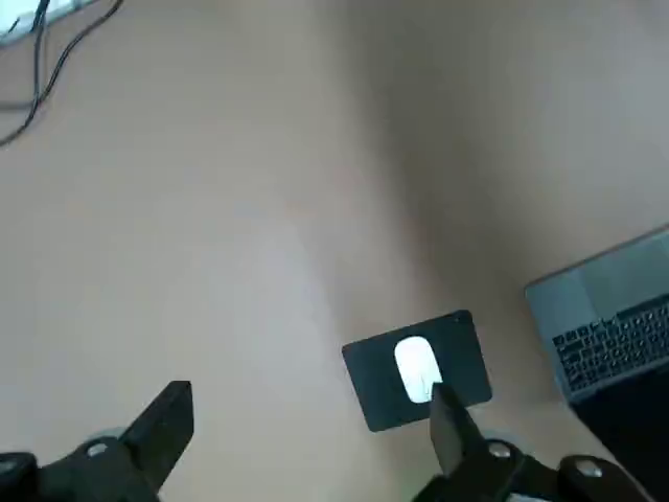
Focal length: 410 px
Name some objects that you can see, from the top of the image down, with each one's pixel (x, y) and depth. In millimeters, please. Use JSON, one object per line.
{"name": "gray laptop", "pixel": [602, 321], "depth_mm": 616}
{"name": "white computer mouse", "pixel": [415, 359], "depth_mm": 624}
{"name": "black mouse pad", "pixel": [385, 402], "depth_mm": 655}

